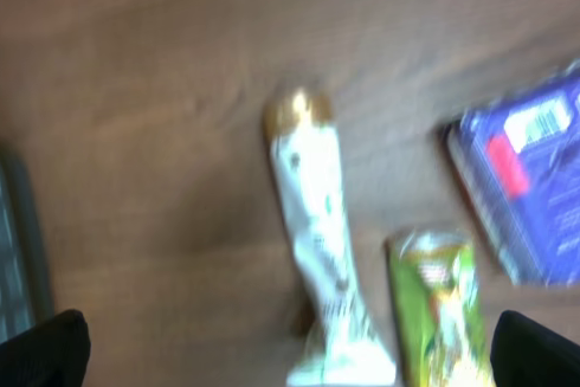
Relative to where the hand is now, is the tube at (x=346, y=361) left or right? right
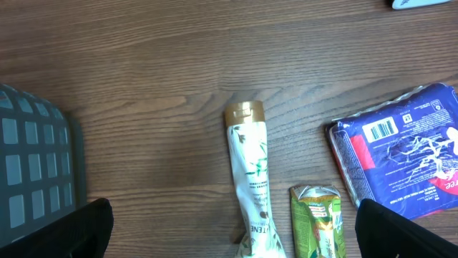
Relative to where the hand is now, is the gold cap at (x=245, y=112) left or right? right
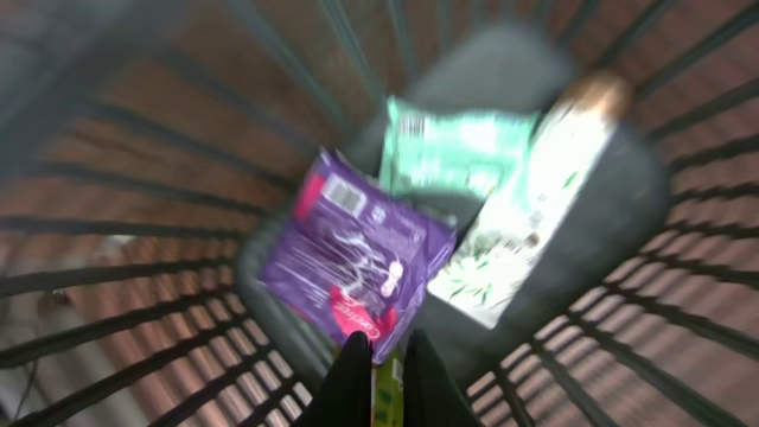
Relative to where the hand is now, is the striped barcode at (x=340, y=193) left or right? left
